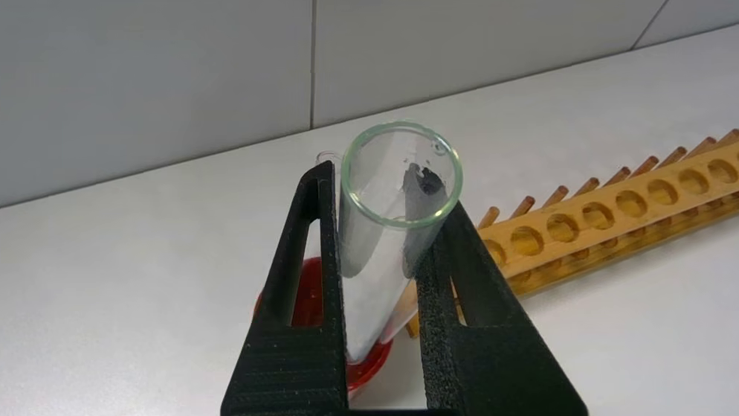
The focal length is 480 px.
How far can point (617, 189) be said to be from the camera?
0.355 m

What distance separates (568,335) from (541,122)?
22.0 cm

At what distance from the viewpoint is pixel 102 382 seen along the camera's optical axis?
1.070 ft

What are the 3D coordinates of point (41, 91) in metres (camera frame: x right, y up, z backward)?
(-0.229, 0.081, -0.312)

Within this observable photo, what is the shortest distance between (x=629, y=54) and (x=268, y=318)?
24.47 inches

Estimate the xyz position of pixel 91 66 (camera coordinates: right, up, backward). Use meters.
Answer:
(-0.192, 0.098, -0.312)

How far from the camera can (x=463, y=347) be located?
80 millimetres

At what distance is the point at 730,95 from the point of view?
56.0 centimetres

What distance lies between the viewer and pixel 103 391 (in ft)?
1.062

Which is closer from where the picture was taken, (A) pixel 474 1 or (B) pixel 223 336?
(B) pixel 223 336

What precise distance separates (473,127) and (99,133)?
34.4 centimetres

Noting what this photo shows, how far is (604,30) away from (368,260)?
1.740ft

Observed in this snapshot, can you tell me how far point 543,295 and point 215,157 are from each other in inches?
12.17

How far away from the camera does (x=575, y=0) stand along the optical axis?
46.5cm

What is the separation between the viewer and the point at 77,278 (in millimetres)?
362

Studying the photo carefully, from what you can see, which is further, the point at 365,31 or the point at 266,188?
the point at 266,188

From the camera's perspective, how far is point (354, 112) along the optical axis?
0.472m

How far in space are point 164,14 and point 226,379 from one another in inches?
10.06

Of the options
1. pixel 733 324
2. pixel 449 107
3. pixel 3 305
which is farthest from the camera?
pixel 449 107

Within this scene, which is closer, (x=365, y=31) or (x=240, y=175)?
(x=365, y=31)

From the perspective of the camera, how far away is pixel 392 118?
485 millimetres

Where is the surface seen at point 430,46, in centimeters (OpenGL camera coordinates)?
(5.5, 14.7, -43.8)

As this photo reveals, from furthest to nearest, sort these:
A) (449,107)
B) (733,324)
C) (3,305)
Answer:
(449,107) > (733,324) > (3,305)
